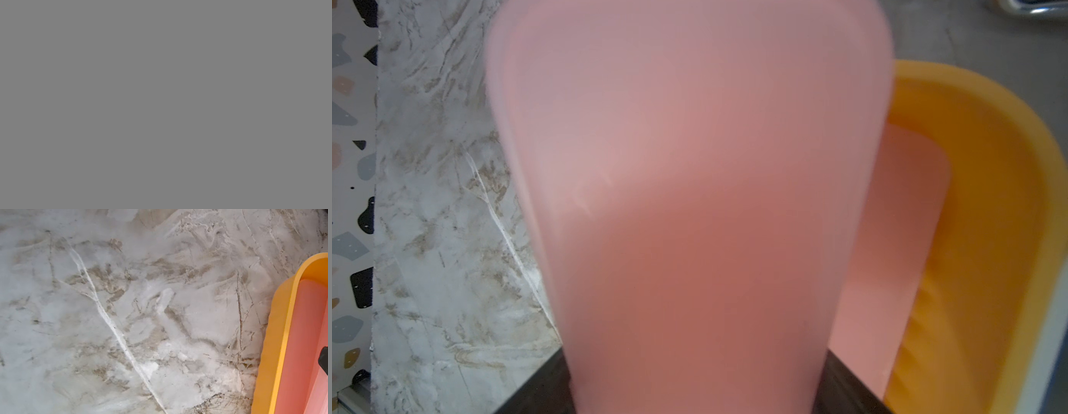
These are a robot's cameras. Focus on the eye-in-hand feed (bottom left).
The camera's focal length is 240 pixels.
Input: Tell me how far into the scene the surface at x=186, y=212 sits, measured from the camera. (Unit: inches) Use a full sentence.
Output: The photo places the surface at x=186, y=212 at a depth of 11.7 inches.
Input: Estimate the distance from the camera to the surface at x=103, y=230. (Unit: inches) Use a full sentence.
Output: From where the picture was taken, the surface at x=103, y=230 is about 11.1 inches away.
Input: Can you tell me which is farther away, the surface at x=281, y=396 or the surface at x=192, y=241? Use a full sentence.
Output: Looking at the surface at x=281, y=396 and the surface at x=192, y=241, the one further back is the surface at x=192, y=241.
Input: Between the surface at x=281, y=396 and the surface at x=258, y=327, how far is it? (Unit: inches) Use a full sentence.
Output: The direct distance between the surface at x=258, y=327 and the surface at x=281, y=396 works out to 3.4 inches.
Input: How far from the surface at x=186, y=212 is the surface at x=60, y=347? (Unit: inches) Use a full sentence.
Output: The Euclidean distance from the surface at x=60, y=347 to the surface at x=186, y=212 measures 7.5 inches.
Input: For this image, determine the depth of the surface at x=60, y=347. (Unit: inches) Use a full sentence.
Output: The distance between the lens and the surface at x=60, y=347 is 10.3 inches.
